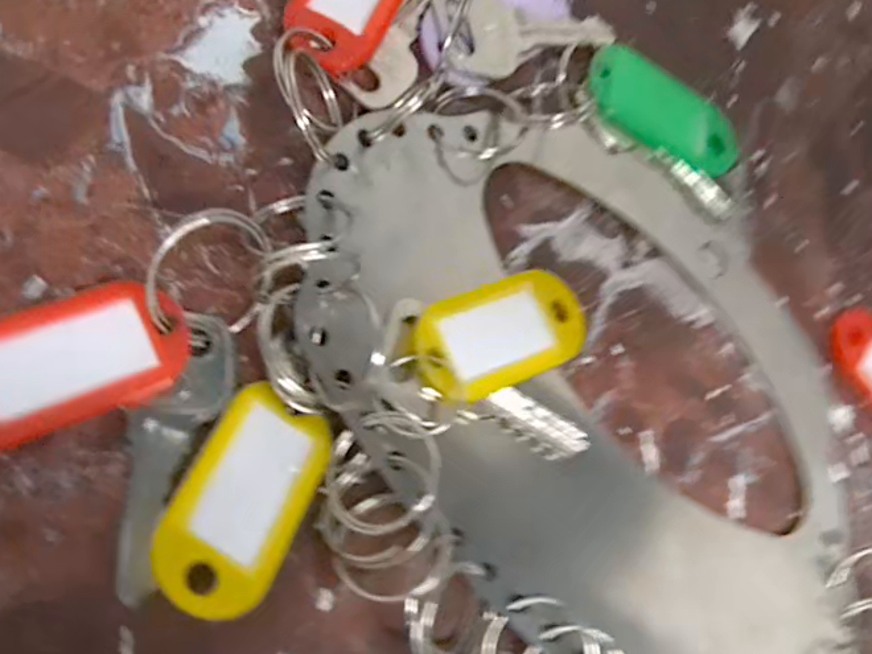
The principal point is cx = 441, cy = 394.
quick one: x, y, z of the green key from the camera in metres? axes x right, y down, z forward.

(0.054, -0.075, 0.238)

